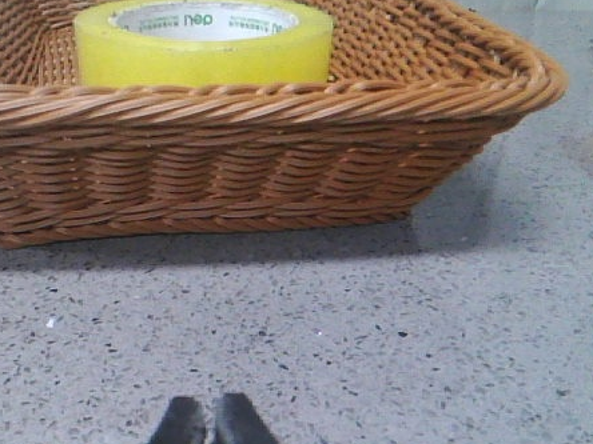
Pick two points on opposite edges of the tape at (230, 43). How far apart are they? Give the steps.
Physical size ~ 10.3 cm
Edges: (77, 44), (330, 37)
Size in the image = sqrt((330 - 77)**2 + (44 - 37)**2) = 253 px
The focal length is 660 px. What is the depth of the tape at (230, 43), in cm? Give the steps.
Distance = focal length * physical size / size in the image = 660 * 10.3 / 253 = 26.9 cm
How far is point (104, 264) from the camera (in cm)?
24.5
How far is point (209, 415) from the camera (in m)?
0.102
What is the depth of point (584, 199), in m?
0.294
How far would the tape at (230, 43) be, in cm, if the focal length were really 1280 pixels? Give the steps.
Distance = focal length * physical size / size in the image = 1280 * 10.3 / 253 = 52.1 cm
